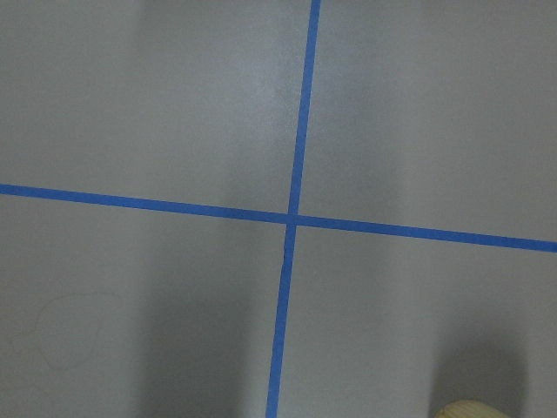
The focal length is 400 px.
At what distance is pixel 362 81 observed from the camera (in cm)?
42.1

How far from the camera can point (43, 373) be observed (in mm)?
365

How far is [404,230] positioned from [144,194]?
0.26 meters

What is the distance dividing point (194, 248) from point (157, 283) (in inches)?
1.86

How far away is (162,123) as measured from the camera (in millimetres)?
412

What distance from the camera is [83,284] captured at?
381mm

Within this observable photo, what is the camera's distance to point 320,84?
0.42 meters

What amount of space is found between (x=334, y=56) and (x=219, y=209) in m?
0.20

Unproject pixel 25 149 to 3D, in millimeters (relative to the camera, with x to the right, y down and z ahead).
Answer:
(-258, -59, 407)

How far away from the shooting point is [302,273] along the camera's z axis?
0.38 m

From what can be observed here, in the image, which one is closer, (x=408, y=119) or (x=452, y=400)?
(x=452, y=400)

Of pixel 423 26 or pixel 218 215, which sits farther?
pixel 423 26

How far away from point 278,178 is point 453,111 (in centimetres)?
19.3

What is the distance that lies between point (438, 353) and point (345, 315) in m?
0.09

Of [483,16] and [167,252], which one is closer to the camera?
[167,252]

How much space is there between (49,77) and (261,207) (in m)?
0.27

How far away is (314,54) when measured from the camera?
16.82 inches

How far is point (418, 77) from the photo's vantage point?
42.1 centimetres

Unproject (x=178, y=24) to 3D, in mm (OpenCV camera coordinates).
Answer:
(-109, -197, 435)

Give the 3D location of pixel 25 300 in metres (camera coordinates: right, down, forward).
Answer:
(-0.239, 0.088, 0.378)

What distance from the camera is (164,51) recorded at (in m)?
0.43
